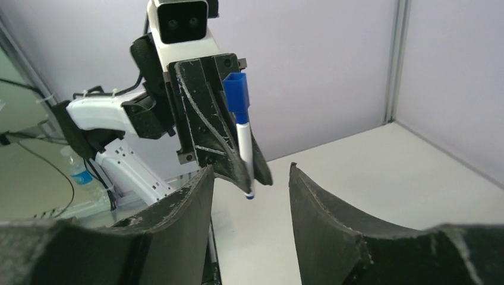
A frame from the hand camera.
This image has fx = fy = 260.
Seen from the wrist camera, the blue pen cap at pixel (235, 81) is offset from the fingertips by 0.9 cm to the left.
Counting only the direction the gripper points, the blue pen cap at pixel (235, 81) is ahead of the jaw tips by 4.4 cm.
